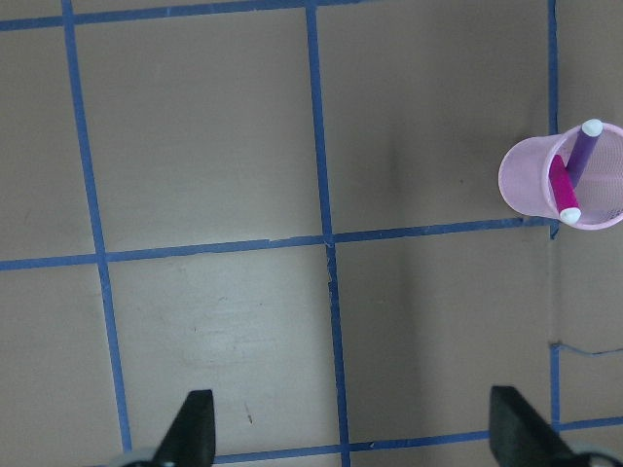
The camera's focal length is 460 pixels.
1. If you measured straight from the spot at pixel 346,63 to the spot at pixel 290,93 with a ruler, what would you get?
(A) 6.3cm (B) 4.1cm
A
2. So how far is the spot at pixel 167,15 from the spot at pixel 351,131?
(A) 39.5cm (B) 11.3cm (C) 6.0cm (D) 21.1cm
D
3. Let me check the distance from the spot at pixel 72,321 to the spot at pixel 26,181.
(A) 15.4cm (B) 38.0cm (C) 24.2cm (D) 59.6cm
A
